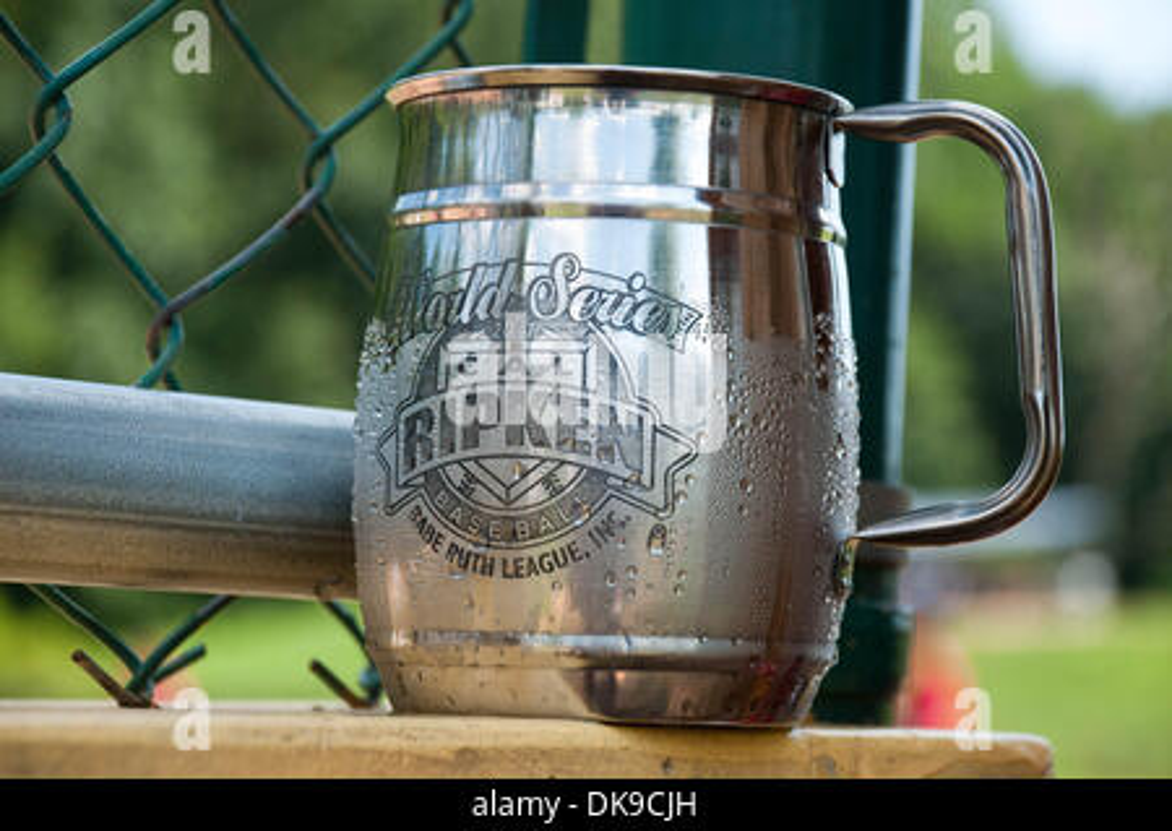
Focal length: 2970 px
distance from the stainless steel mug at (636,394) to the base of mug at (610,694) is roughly 55 millimetres
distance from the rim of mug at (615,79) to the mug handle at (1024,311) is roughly 91 millimetres
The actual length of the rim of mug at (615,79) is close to 85 millimetres.
